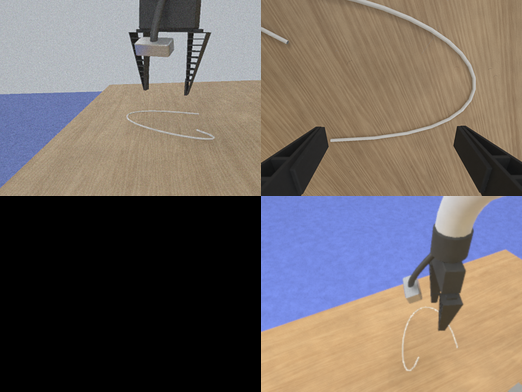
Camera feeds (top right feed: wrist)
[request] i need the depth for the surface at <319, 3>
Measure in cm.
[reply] Somewhere near 11.8 centimetres.
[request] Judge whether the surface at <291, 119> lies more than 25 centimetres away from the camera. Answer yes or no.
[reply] no
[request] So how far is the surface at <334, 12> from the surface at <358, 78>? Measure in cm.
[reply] I get 5.7 centimetres.
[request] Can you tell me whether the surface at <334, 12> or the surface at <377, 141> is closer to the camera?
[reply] The surface at <334, 12> is closest.
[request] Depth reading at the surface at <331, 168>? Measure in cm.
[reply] About 18.4 centimetres from the camera.
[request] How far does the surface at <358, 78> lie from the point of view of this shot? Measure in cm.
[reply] The camera is 14.4 centimetres from the surface at <358, 78>.
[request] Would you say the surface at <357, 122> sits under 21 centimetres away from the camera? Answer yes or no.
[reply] yes
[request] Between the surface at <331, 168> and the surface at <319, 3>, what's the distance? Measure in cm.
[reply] roughly 17.1 centimetres
